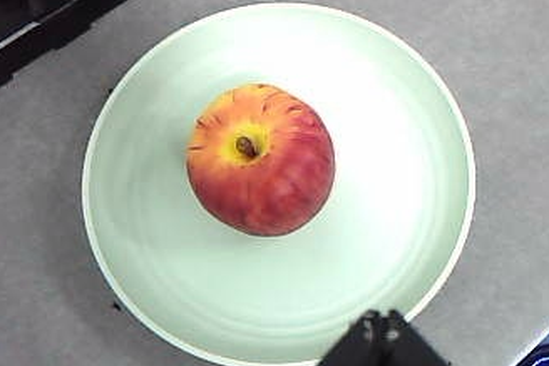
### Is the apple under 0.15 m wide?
yep

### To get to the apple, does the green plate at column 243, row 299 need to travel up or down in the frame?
up

